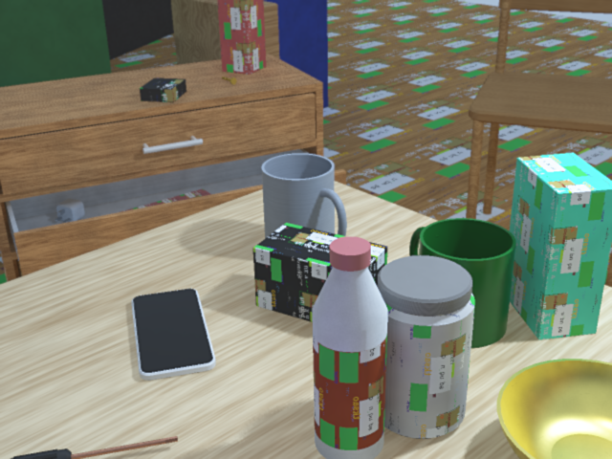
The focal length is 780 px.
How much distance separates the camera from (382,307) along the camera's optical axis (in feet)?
1.891

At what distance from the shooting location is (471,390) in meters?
0.698

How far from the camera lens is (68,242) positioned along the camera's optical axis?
1.370m

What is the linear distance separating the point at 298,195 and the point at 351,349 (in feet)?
1.092

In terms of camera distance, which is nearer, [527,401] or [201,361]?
[527,401]

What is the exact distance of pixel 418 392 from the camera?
615mm

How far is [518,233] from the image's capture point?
791mm

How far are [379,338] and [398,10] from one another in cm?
534.6

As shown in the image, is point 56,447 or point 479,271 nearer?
point 56,447

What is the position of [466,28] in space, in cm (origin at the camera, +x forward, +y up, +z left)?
(504.3, 130.6, -103.9)

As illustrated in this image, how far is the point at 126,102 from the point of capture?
1.529 metres

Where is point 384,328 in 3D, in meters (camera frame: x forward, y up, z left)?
(0.579, -0.074, -0.059)

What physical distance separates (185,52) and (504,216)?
3.664 feet

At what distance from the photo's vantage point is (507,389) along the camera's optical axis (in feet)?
2.064

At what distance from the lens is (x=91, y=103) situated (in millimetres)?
1528

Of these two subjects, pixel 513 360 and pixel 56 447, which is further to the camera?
pixel 513 360

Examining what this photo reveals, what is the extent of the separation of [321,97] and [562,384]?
1083 mm
